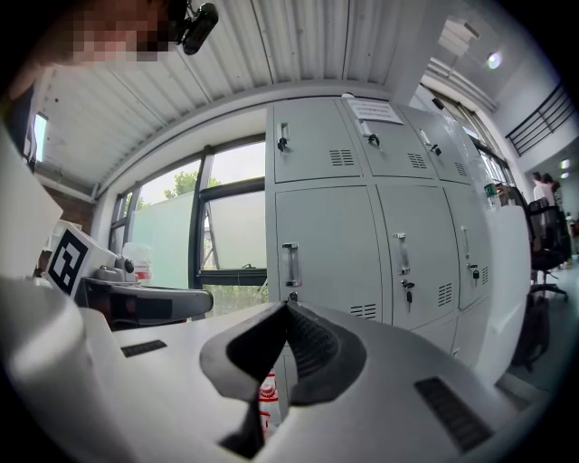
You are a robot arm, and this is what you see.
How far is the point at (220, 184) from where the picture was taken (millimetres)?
about 1344 mm

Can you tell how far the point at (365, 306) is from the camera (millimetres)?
about 286 mm

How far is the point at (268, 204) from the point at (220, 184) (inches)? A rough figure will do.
about 50 in

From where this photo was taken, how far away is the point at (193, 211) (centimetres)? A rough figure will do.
about 118 cm

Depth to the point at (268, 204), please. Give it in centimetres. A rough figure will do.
about 37 cm

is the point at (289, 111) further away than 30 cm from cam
yes

